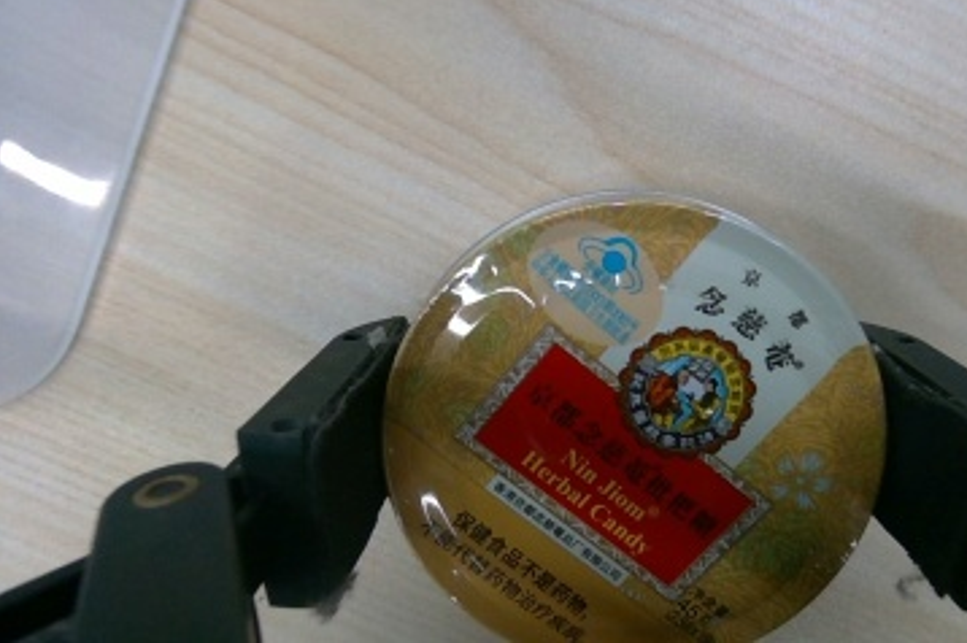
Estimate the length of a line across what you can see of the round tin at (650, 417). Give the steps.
Real size ≈ 6.0 cm
Endpoints: (387, 414), (884, 421)
Size in pixels = sqrt((884 - 387)^2 + (421 - 414)^2) = 497 px
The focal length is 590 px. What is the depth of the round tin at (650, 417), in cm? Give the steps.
Distance from the camera = focal length * real size / size in pixels = 590 * 6.0 / 497 = 7.1 cm
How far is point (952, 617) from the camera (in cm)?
11.3
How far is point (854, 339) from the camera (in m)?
0.07
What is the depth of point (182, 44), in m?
0.10
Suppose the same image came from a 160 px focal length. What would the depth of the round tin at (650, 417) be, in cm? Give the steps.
Distance from the camera = focal length * real size / size in pixels = 160 * 6.0 / 497 = 1.9 cm
